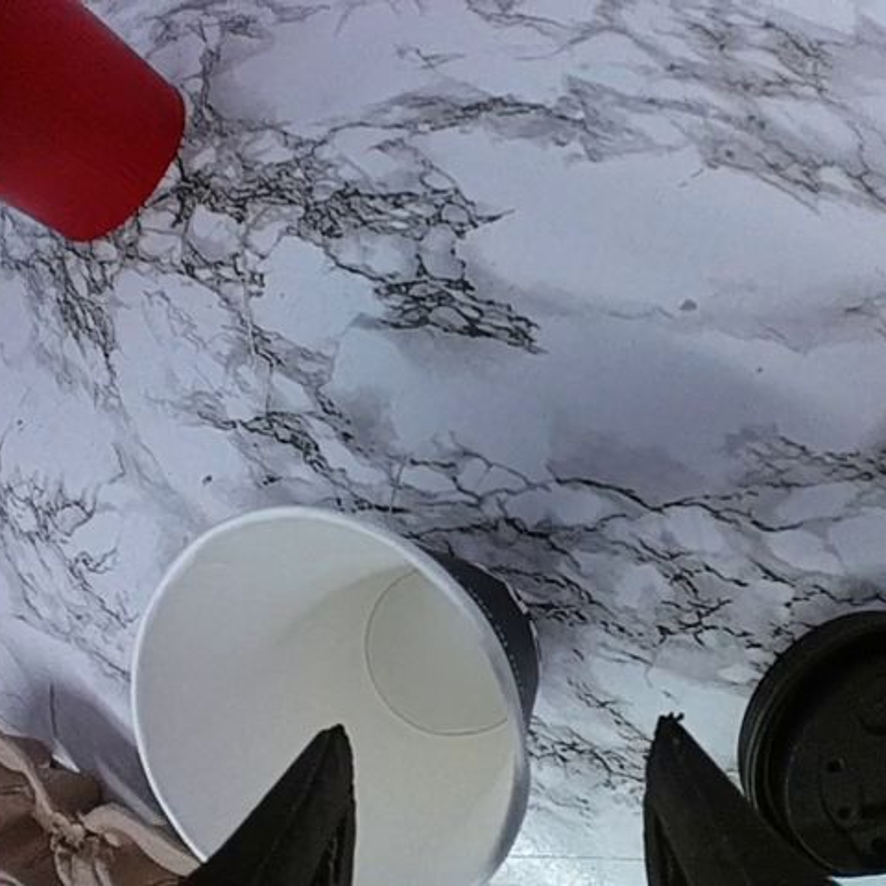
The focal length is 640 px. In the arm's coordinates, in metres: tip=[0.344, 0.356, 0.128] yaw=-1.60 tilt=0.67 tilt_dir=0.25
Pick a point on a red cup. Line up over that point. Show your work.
Red cup: pixel (41, 109)
Spot straight below the gripper: (569, 653)
Error right in the image ≈ -0.205 m
Error up in the image ≈ 0.213 m
Image right, in the arm's axes = (cos(yaw), sin(yaw)) = (cos(-1.60), sin(-1.60)) = (-0.029, -1.000)
Image up, in the arm's axes = (-sin(yaw), cos(yaw)) = (1.000, -0.029)
Move = error right · image right + error up · image up = -0.205 · (-0.029, -1.000) + 0.213 · (1.000, -0.029) = (0.219, 0.199) m
Goal = tip + move = (0.344, 0.356) + (0.219, 0.199) = (0.563, 0.555) m
Distance to move = √(0.219² + 0.199²) = 0.296 m
Lined up before the move (within 0.02 m)? 0.296 ≥ 0.02, so no
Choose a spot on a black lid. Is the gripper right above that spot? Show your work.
Black lid: pixel (866, 748)
Spot straight below the gripper: (569, 653)
Error right in the image ≈ 0.094 m
Error up in the image ≈ -0.030 m
Image right, in the arm's axes = (cos(yaw), sin(yaw)) = (cos(-1.60), sin(-1.60)) = (-0.029, -1.000)
Image up, in the arm's axes = (-sin(yaw), cos(yaw)) = (1.000, -0.029)
Move = error right · image right + error up · image up = 0.094 · (-0.029, -1.000) + (-0.030) · (1.000, -0.029) = (-0.033, -0.093) m
Goal = tip + move = (0.344, 0.356) + (-0.033, -0.093) = (0.311, 0.263) m
Distance to move = √((-0.033)² + (-0.093)²) = 0.099 m
Lined up (within 0.02 m)? 0.099 ≥ 0.02, so no
